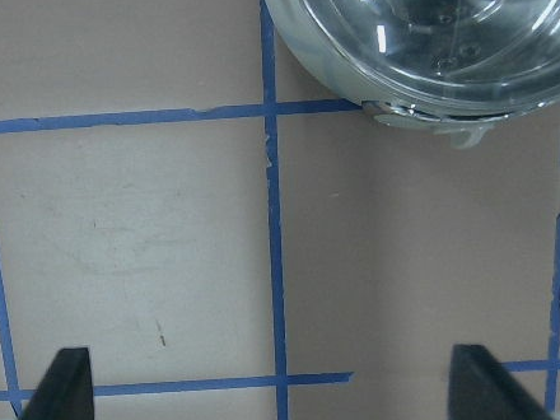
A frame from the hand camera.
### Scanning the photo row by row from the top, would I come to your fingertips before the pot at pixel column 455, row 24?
Nope.

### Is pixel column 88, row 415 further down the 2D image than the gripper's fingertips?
Yep.

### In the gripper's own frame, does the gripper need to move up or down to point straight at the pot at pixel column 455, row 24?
Up.

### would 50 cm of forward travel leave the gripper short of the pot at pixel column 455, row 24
Nope.

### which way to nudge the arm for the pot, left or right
Right.

